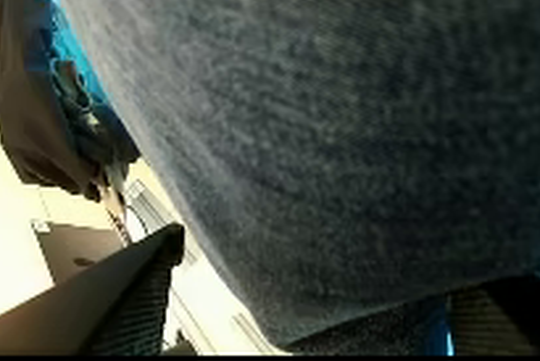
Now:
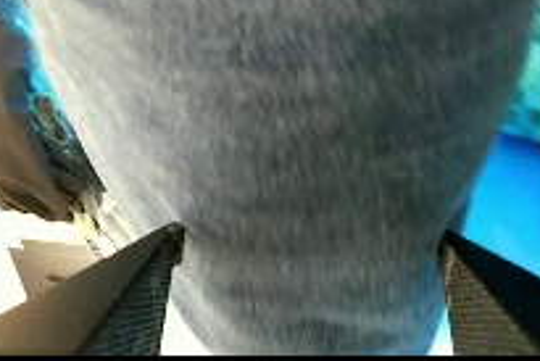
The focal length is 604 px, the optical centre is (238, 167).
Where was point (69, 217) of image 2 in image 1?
[94, 192]
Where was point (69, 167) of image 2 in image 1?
[93, 136]
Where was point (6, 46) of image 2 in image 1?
[25, 3]
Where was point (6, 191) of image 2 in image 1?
[27, 160]
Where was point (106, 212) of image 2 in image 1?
[130, 184]
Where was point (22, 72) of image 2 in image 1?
[43, 35]
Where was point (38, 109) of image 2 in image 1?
[59, 73]
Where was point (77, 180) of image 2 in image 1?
[100, 149]
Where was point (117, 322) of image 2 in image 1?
on the gripper
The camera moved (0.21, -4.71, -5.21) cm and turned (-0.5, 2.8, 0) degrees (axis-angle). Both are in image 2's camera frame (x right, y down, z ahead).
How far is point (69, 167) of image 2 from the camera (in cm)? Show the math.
Match in image 1: (93, 136)
Lens distortion: small
Corrected for the turn = (93, 136) rotated by (0.5, -2.8, 0) degrees = (61, 130)
Shift in y = 130 - 167 = -37 px
Pixels from centre = 130 - 167 = -37 px
Depth = (focal length * move down - pixels from centre * move ahead) / shift = (604 * (-4.71) - (-37) * (-5.21)) / (-37) = (-2844.84 - 192.77) / (-37) = -3037.61 / (-37) = 82.1 cm
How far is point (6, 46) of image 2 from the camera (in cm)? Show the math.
Match in image 1: (25, 3)
Lens distortion: small
Corrected for the turn = (25, 3) rotated by (0.5, -2.8, 0) degrees = (-9, -6)
Shift in y = -6 - 46 = -52 px
Pixels from centre = -6 - 167 = -173 px
Depth = (focal length * move down - pixels from centre * move ahead) / shift = (604 * (-4.71) - (-173) * (-5.21)) / (-52) = (-2844.84 - 901.33) / (-52) = -3746.17 / (-52) = 72.0 cm
